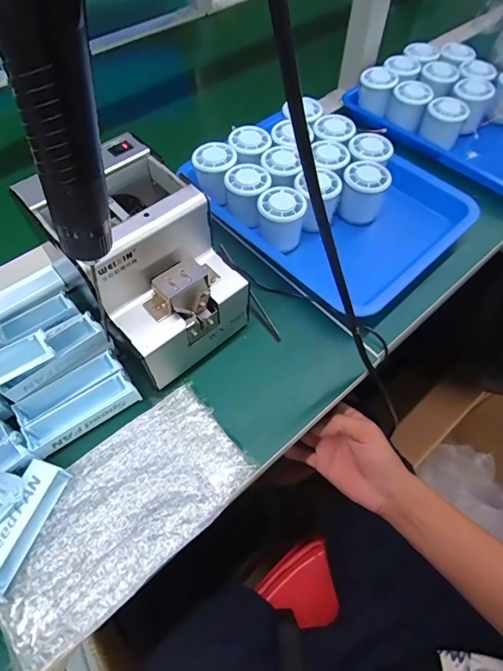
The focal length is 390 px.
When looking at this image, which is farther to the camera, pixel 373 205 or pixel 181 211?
pixel 373 205

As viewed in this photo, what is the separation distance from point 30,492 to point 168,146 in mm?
544

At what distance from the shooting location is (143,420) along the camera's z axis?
38.5 centimetres

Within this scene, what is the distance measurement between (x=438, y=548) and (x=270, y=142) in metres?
0.511

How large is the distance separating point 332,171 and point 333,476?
36.6 cm

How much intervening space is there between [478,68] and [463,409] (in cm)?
61.5

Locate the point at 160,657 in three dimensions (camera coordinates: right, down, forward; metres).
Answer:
(-0.112, 0.397, 0.485)

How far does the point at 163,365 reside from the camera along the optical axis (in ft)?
1.222

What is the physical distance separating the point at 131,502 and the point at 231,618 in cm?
25.2

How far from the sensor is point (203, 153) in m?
0.503

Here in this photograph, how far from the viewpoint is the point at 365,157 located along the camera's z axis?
50.2 cm

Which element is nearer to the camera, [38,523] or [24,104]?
[24,104]

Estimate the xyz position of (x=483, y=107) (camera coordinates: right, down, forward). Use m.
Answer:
(0.361, -0.355, 0.613)

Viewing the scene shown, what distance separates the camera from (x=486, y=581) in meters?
0.375

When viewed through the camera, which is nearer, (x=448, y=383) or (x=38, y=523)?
(x=38, y=523)

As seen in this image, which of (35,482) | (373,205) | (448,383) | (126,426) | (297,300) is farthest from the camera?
(448,383)

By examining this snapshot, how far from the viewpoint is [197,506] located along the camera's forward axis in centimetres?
34.2

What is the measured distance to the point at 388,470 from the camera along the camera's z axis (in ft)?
1.315

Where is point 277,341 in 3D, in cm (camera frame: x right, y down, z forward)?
(2.9, 0.6, 43.5)

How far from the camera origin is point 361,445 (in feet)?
1.349

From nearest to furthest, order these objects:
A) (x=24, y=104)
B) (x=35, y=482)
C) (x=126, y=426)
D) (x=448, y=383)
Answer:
1. (x=24, y=104)
2. (x=35, y=482)
3. (x=126, y=426)
4. (x=448, y=383)

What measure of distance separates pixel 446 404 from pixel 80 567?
0.753 m

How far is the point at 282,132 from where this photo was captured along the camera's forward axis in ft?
1.735
